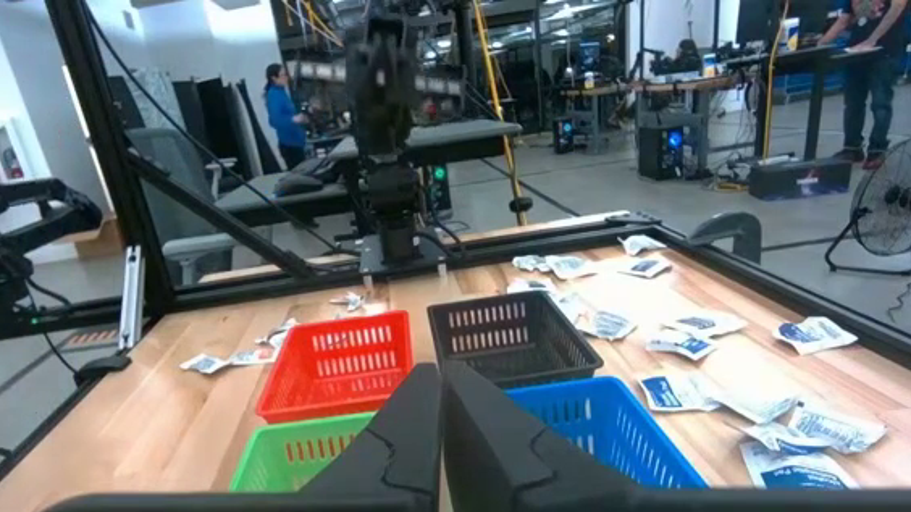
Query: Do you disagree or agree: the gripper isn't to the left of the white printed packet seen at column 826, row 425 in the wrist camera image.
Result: disagree
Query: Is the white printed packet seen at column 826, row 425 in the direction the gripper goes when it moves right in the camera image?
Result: yes
